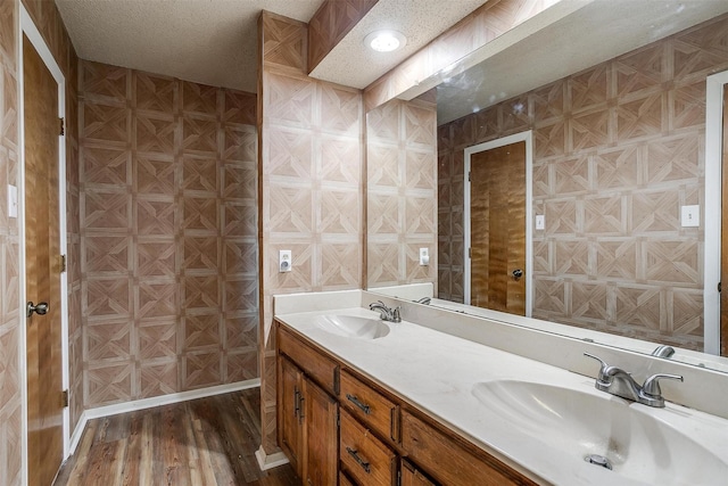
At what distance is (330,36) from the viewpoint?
1.91 metres

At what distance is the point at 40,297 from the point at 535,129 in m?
2.28

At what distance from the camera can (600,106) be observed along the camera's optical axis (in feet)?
3.80

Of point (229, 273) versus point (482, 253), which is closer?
point (482, 253)

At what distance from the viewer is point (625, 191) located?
110 cm

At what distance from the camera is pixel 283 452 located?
2.07 m

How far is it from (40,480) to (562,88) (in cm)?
273

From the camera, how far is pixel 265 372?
212 cm

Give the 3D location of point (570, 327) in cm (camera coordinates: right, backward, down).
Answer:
(70, -126, 29)

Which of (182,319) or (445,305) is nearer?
(445,305)

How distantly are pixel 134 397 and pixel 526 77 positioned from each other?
324 centimetres

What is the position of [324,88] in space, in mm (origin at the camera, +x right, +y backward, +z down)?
(-239, -2254, -940)

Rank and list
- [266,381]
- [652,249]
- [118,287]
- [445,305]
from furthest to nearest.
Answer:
[118,287] → [266,381] → [445,305] → [652,249]

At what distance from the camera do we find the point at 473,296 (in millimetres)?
1662

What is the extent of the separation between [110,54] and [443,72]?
225 cm

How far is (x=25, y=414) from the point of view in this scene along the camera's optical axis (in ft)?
4.87

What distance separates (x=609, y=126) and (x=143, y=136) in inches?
116

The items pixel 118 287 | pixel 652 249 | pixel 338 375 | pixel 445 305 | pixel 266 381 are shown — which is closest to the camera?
pixel 652 249

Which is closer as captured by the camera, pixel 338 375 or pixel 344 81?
pixel 338 375

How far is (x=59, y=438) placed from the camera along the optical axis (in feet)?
6.61

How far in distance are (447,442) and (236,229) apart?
8.58 feet

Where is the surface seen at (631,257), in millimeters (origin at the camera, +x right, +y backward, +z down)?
(794, -1099, 44)

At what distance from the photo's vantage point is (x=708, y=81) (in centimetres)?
94
